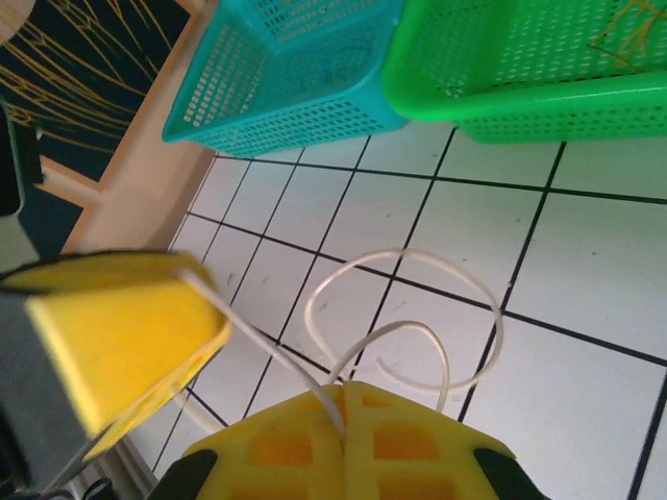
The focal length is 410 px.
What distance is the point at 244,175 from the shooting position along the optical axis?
581mm

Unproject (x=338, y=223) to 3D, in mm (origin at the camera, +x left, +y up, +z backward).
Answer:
(-5, 32, -433)

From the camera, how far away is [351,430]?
6.9 cm

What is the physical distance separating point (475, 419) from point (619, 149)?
216 mm

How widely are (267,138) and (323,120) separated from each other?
0.338 ft

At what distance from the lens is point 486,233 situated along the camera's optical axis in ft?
1.08

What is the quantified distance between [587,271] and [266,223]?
0.35 meters

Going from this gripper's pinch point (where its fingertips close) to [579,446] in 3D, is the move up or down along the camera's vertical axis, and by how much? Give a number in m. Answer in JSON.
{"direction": "down", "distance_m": 0.080}

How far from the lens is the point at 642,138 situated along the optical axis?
283 mm

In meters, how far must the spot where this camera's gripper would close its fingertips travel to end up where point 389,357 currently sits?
0.26

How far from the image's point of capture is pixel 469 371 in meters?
0.30

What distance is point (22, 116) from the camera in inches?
21.35

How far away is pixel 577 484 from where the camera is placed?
23.6 centimetres

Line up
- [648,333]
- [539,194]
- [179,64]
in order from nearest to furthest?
[648,333]
[539,194]
[179,64]

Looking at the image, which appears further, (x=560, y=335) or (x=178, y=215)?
(x=178, y=215)

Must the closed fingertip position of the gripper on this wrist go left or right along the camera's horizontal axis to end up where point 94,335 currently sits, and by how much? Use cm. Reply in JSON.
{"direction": "left", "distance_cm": 5.6}

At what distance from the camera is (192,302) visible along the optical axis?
10.1 centimetres

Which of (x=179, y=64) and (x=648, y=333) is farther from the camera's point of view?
(x=179, y=64)

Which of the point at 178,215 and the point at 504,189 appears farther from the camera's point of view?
the point at 178,215

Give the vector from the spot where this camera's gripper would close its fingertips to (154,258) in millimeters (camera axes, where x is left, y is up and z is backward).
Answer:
(56, 33, -31)

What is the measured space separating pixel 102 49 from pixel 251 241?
37.0cm

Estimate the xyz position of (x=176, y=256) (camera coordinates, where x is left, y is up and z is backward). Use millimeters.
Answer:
(47, -1, -124)

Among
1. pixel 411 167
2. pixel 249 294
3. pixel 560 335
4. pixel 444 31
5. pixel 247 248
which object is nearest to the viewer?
pixel 560 335

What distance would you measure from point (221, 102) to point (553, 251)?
49.4 centimetres

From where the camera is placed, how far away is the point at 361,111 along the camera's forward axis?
389mm

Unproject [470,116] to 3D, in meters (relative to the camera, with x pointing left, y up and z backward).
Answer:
(-0.090, 0.090, -0.268)

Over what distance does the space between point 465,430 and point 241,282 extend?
0.45 m
